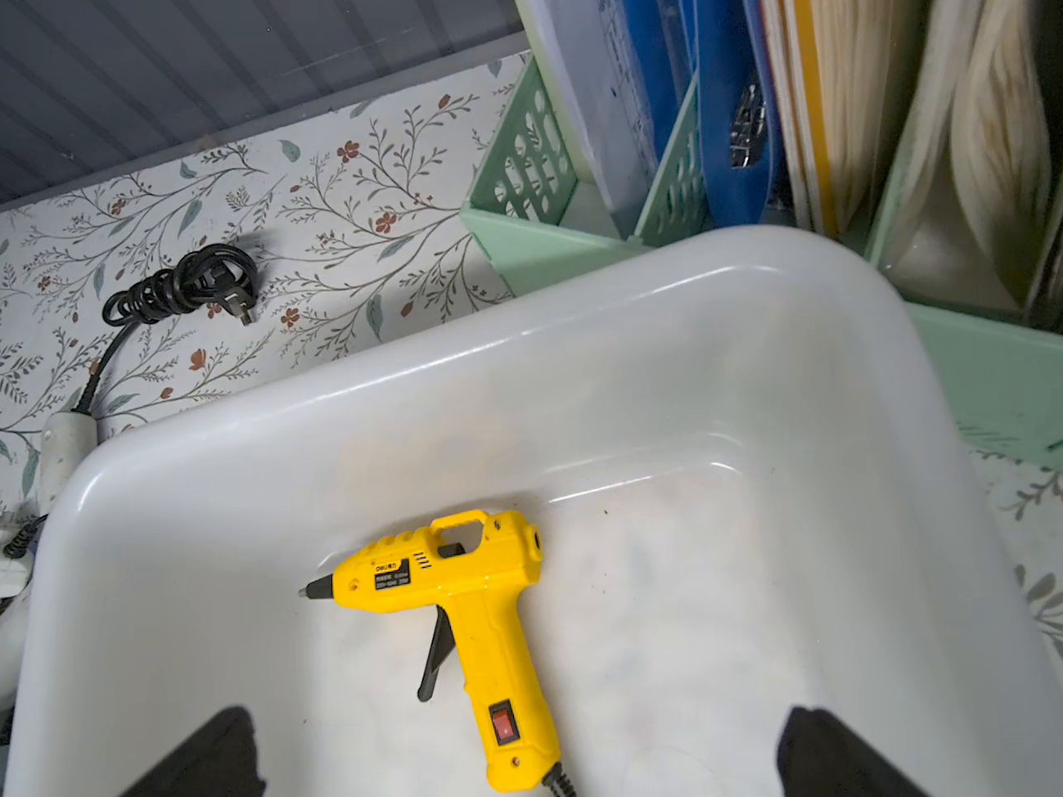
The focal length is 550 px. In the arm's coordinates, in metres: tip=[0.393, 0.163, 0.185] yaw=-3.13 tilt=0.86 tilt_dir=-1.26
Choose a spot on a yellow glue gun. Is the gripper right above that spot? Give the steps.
Yellow glue gun: at (408, 571)
Spot straight below the gripper: (652, 678)
Error right in the image ≈ -0.109 m
Error up in the image ≈ 0.042 m
Image right, in the arm's axes = (cos(yaw), sin(yaw)) = (cos(-3.13), sin(-3.13)) = (-1.000, -0.012)
Image up, in the arm's axes = (-sin(yaw), cos(yaw)) = (0.012, -1.000)
Move = error right × image right + error up × image up = -0.109 × (-1.000, -0.012) + 0.042 × (0.012, -1.000) = (0.110, -0.041) m
Goal = tip + move = (0.393, 0.163) + (0.110, -0.041) = (0.503, 0.122) m
Distance to move = √(0.110² + (-0.041)²) = 0.117 m
Lined up (within 0.02 m)? 0.117 ≥ 0.02, so no
